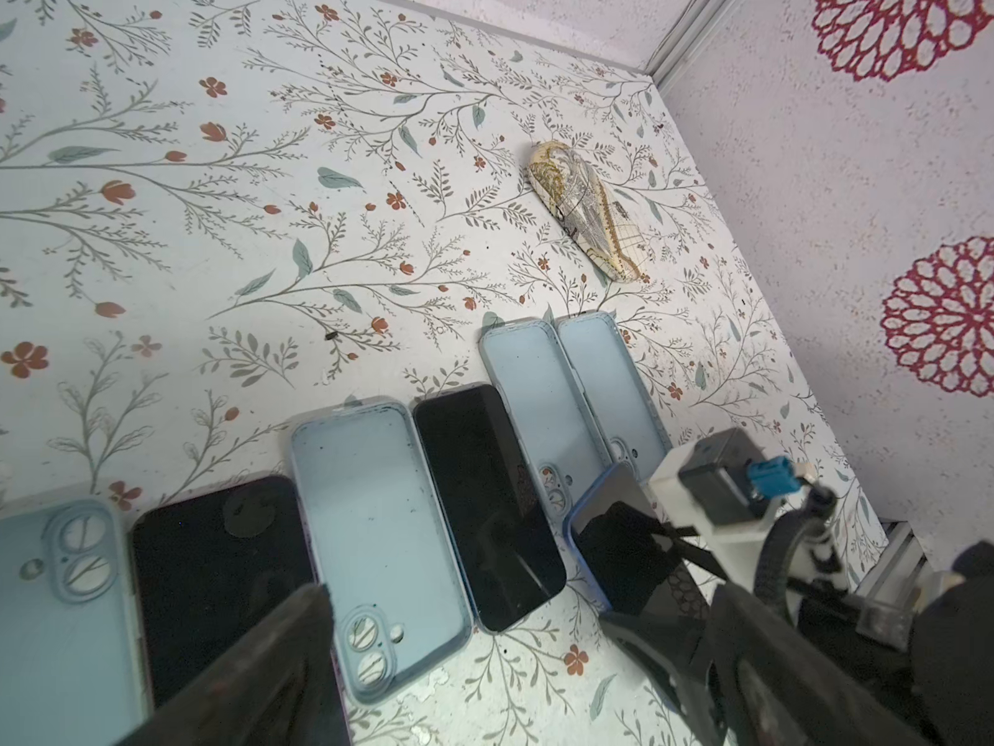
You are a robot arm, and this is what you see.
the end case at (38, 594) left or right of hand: left
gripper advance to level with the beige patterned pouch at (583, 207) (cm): 36.9
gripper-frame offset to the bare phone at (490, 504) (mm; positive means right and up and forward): (-25, -116, +151)
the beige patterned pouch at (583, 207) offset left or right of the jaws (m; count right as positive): +0.054
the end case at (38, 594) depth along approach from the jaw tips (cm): 5.6
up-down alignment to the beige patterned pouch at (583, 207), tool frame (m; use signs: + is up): +0.036
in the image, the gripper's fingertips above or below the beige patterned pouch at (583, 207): below
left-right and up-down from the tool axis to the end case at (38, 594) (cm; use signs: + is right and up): (-20.9, -7.3)
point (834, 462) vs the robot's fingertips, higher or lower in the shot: higher
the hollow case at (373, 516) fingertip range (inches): 7.2
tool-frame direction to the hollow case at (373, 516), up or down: down
